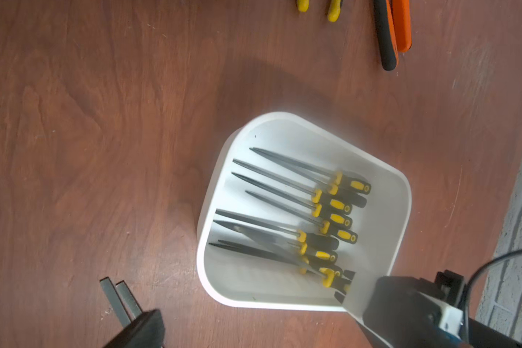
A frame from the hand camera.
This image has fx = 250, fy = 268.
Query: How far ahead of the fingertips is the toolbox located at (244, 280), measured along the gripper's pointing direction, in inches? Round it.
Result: 5 inches.
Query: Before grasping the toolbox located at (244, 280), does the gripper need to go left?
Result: Yes.
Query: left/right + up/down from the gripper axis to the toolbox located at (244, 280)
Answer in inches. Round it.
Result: Left: 1 inch, down: 4 inches.
